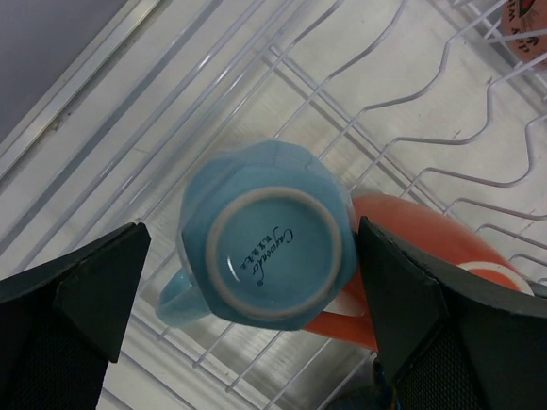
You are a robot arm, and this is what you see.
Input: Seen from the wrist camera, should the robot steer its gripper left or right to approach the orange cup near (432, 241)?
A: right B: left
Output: A: right
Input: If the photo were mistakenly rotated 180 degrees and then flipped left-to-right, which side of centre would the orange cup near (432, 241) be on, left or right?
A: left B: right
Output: B: right
